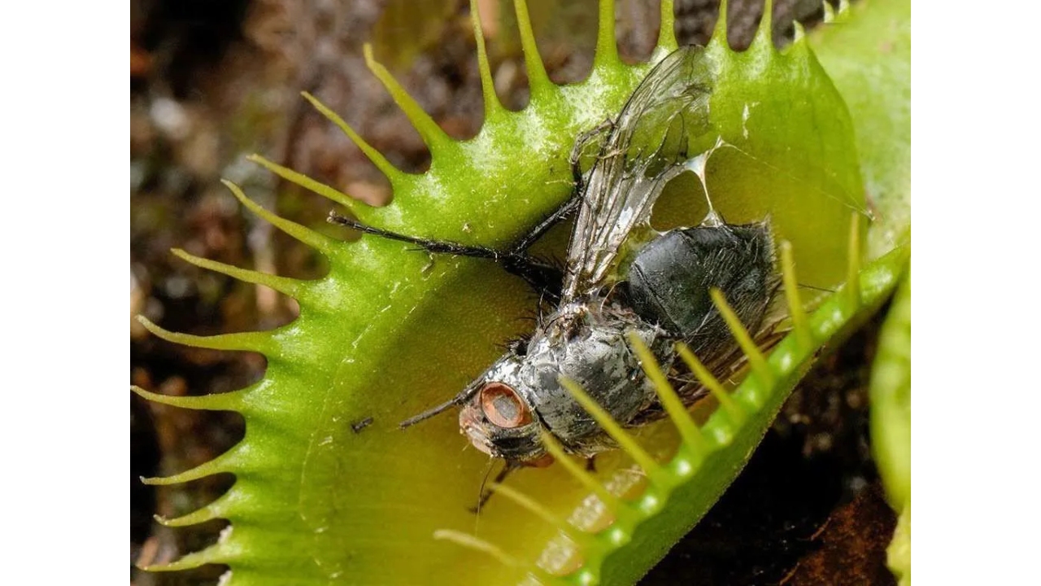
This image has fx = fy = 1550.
From the lens, the fly at pixel [617, 285] is about 46 millimetres away.
The camera sees the spot at pixel [147, 48] at a depth of 57 millimetres.
The distance of the spot at pixel [147, 48] from the fly at pixel [617, 285] is about 22 millimetres.
